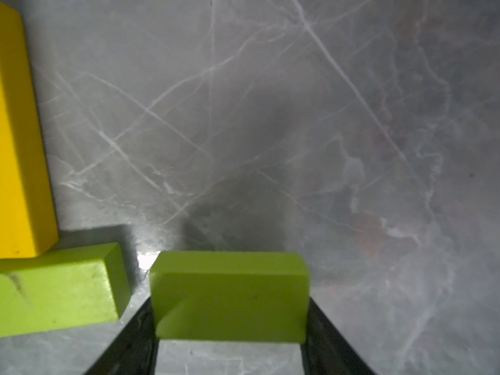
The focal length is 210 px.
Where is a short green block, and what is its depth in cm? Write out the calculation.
Position in the image: (67, 288)
Edges: (42, 255), (52, 329)
Apparent size = √((52 - 42)² + (329 - 255)²) = 75 px
True size ≈ 3.2 cm
Depth = focal length · true size / apparent size = 210 · 3.2 / 75 = 9.0 cm
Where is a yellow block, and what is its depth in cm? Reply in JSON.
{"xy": [6, 143], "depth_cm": 8.0}
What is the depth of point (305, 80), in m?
0.09
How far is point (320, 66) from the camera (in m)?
0.09
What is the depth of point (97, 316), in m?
0.10
